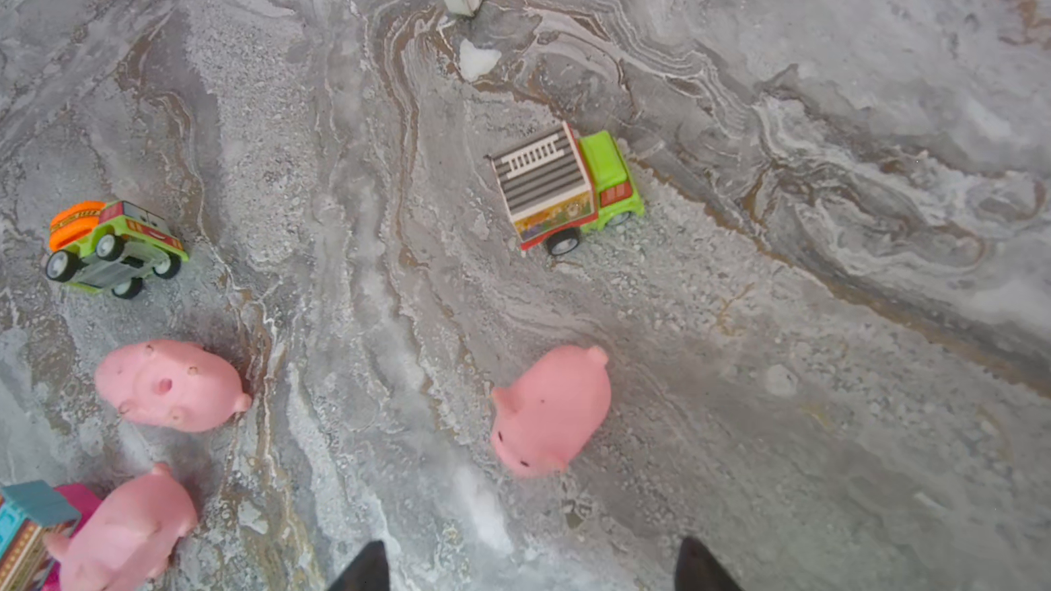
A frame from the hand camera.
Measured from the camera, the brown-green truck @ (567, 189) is 14.7cm away.
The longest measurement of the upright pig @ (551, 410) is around 4.4cm.
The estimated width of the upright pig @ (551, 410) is 3.0cm.
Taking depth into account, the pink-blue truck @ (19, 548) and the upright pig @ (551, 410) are 19.9cm apart.
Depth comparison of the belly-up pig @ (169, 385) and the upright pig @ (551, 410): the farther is the belly-up pig.
